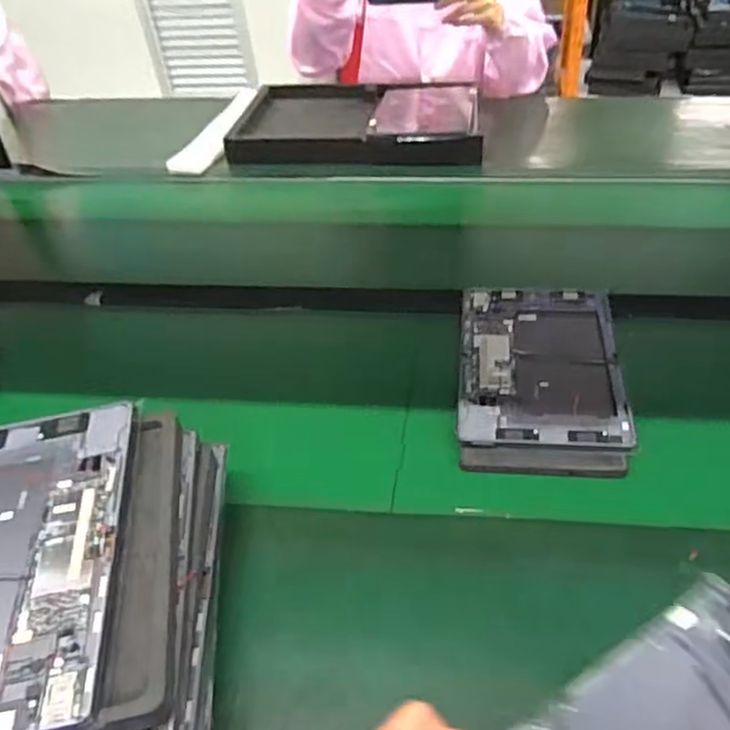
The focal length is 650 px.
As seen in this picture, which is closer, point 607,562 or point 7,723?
point 7,723

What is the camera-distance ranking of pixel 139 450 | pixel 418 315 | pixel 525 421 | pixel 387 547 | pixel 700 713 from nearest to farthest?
pixel 700 713, pixel 139 450, pixel 387 547, pixel 525 421, pixel 418 315

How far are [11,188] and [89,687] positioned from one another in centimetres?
102.9

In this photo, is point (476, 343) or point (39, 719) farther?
point (476, 343)

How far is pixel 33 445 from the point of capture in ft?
1.704

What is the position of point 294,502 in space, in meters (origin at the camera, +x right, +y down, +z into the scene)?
(-0.060, 0.121, 0.561)

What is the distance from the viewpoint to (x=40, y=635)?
39.9 centimetres

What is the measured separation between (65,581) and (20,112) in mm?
1284

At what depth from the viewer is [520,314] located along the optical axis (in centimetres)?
74.2

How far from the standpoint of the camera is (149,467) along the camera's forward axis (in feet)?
1.600

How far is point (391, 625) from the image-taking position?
0.509 m

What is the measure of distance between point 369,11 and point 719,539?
1.209m

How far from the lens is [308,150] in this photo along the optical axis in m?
1.103

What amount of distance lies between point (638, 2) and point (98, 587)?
7.954ft

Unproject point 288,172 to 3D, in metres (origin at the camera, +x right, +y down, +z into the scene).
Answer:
(-0.122, -0.308, 1.122)

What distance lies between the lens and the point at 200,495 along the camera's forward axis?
19.98 inches

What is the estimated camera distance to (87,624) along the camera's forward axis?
0.400m

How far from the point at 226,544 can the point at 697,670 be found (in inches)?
13.85

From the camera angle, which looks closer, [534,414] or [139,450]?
[139,450]

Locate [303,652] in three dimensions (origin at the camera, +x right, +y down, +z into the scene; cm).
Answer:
(-4.7, 22.4, 48.8)

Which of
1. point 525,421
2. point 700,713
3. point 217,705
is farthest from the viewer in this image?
point 525,421

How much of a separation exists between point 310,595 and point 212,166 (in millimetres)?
812

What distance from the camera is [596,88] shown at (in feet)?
7.475
